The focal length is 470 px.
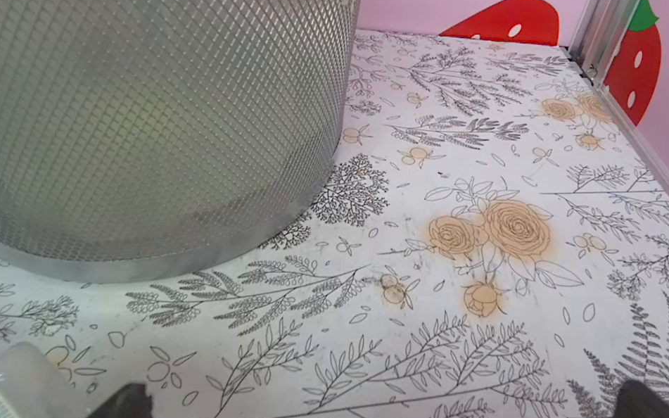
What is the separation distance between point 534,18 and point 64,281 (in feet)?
1.501

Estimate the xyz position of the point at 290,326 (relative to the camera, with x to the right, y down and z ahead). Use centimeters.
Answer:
(-1.9, 4.8, 22.8)

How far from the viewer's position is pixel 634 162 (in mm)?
321

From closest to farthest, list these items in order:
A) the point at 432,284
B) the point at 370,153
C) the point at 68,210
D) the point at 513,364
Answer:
the point at 68,210
the point at 513,364
the point at 432,284
the point at 370,153

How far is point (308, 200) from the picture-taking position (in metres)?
0.271

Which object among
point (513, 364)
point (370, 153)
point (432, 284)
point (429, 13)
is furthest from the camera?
point (429, 13)

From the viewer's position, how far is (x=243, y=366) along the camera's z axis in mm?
215

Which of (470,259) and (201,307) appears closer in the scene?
(201,307)

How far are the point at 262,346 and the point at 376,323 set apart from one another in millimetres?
52

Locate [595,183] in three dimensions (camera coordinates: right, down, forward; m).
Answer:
(0.178, -0.017, 0.305)

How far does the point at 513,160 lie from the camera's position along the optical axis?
0.315 meters

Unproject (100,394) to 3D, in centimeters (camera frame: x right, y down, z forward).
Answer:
(-9.0, 6.6, 20.5)

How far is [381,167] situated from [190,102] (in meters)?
0.150

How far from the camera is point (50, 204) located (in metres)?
0.194

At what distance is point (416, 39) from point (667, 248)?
0.265m

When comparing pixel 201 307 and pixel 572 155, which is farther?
pixel 572 155

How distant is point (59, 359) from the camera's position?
214mm

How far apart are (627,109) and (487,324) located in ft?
1.100

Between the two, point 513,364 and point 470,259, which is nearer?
point 513,364

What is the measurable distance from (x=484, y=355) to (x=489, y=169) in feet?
0.416

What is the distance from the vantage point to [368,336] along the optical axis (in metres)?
0.226

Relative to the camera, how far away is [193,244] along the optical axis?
8.99 inches

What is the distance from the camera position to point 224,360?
216mm
